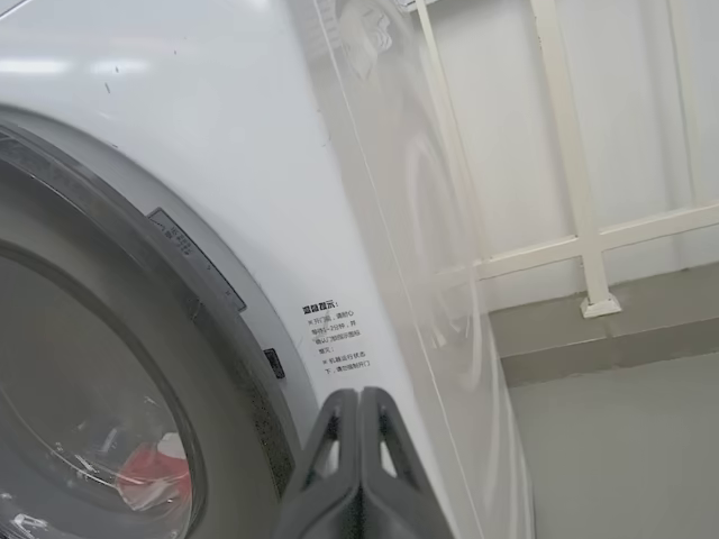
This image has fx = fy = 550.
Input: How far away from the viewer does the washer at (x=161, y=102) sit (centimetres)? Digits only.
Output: 31.1
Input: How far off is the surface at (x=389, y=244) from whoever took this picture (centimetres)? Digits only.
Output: 35.0
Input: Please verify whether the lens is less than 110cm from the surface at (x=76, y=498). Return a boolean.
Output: True
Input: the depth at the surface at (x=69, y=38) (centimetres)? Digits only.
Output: 31.2
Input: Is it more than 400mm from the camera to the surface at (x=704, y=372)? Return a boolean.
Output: True
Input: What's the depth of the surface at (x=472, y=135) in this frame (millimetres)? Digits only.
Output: 1309
